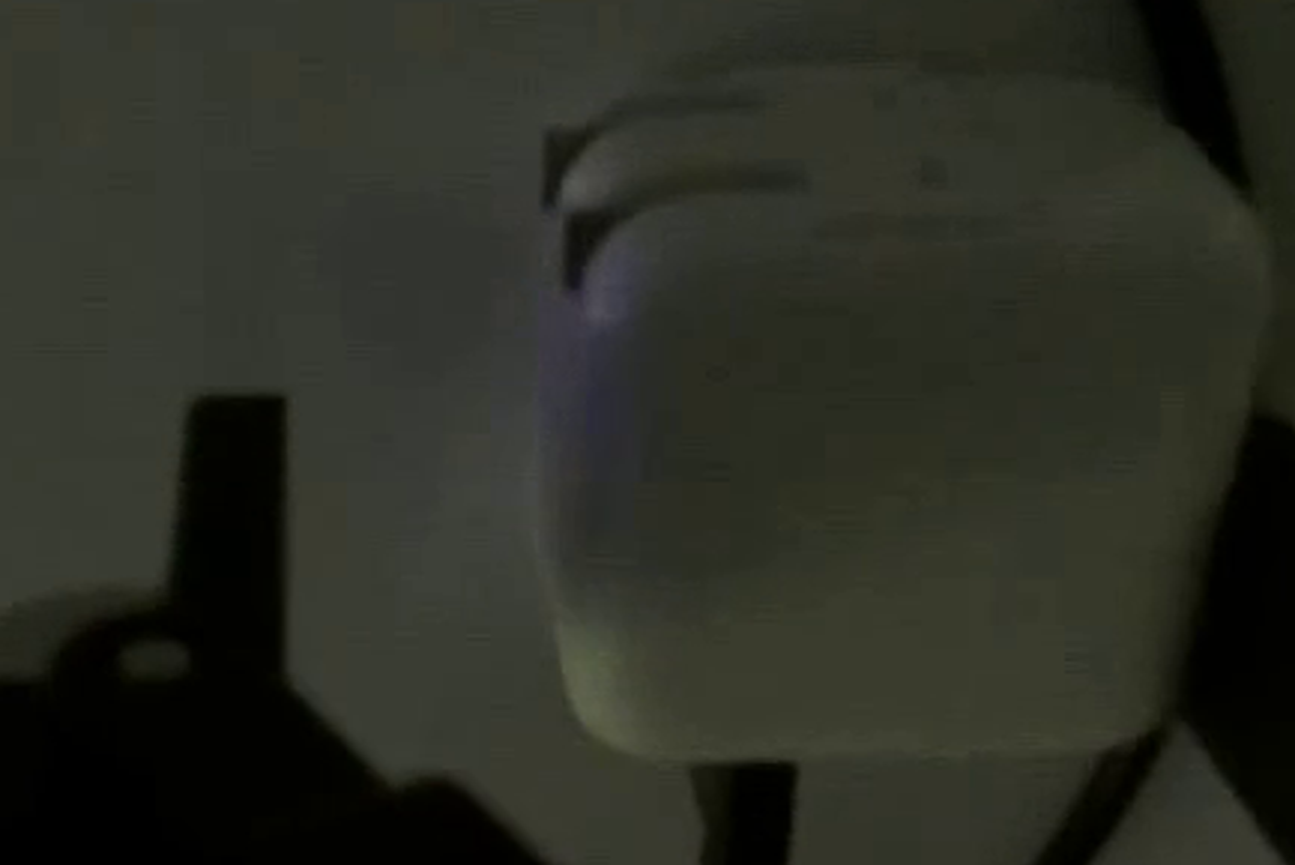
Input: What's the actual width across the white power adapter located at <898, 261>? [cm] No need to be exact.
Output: 5 cm
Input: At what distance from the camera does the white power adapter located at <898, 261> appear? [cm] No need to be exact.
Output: 14 cm
